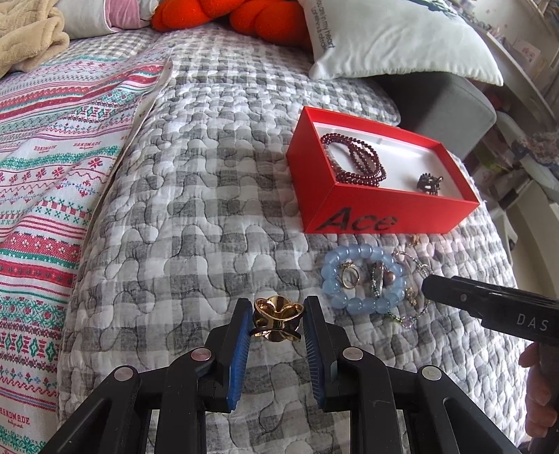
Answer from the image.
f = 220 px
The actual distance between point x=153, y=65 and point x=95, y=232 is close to 31.2 cm.
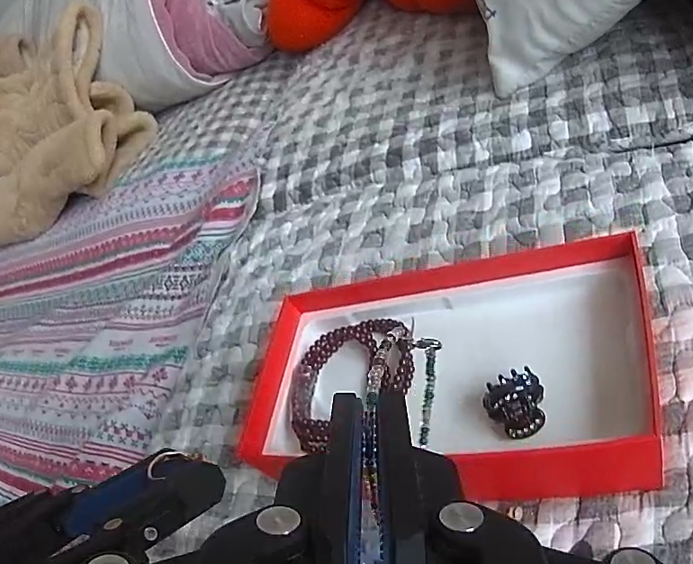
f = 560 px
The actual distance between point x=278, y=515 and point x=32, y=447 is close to 58.8 cm.
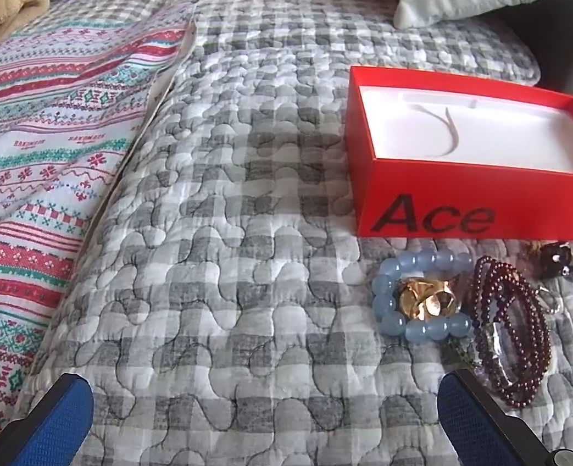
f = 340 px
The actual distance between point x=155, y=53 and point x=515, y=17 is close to 49.8 cm.
